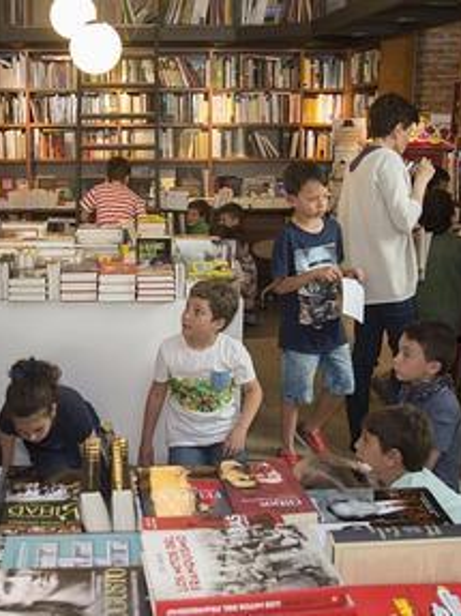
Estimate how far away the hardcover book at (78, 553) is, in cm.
135.3
